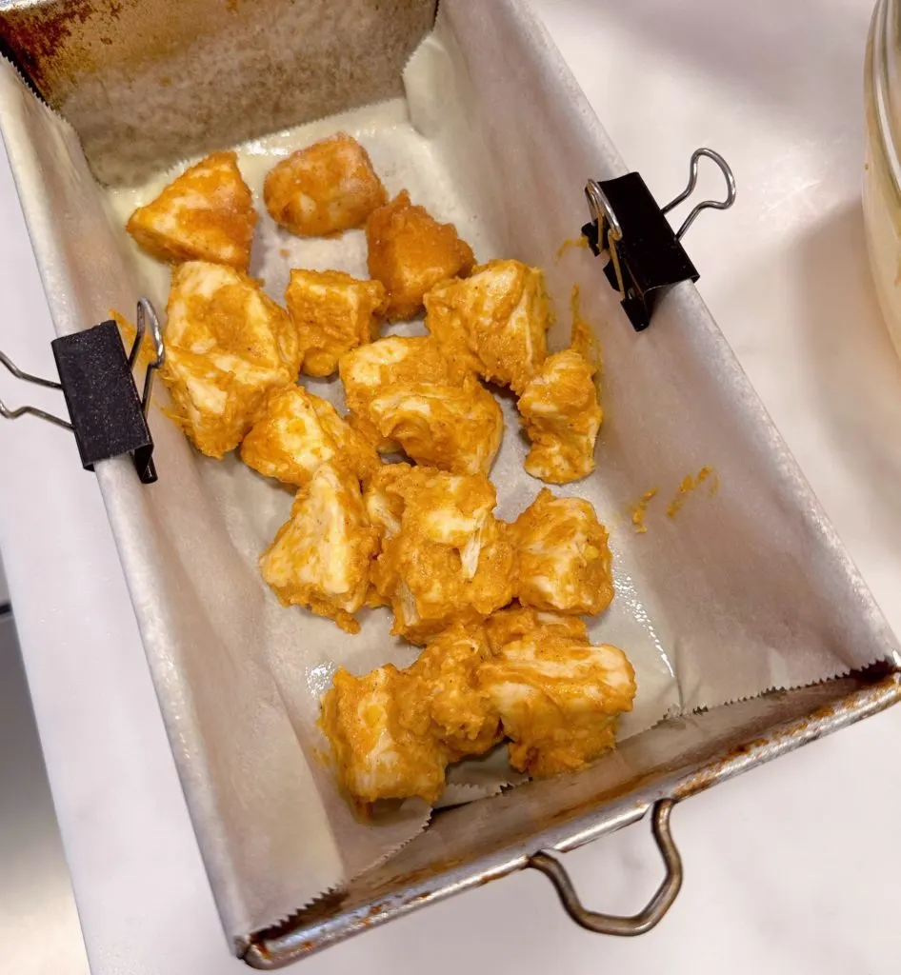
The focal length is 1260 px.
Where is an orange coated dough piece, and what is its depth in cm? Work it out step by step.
Position in the image: (222, 354)
Opposite edges: (222, 265), (222, 455)
Apparent size = 455 - 265 = 190 px
Actual size ≈ 4.8 cm
Depth = focal length * actual size / apparent size = 1260 * 4.8 / 190 = 31.8 cm
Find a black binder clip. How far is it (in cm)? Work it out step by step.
Position in the image: (645, 237)
Opposite edges: (623, 308), (695, 149)
Apparent size = sqrt((695 - 623)^2 + (308 - 149)^2) = 175 px
Actual size ≈ 3.8 cm
Depth = focal length * actual size / apparent size = 1260 * 3.8 / 175 = 27.4 cm
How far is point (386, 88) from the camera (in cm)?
36.4
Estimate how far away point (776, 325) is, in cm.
33.5
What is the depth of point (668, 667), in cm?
30.0
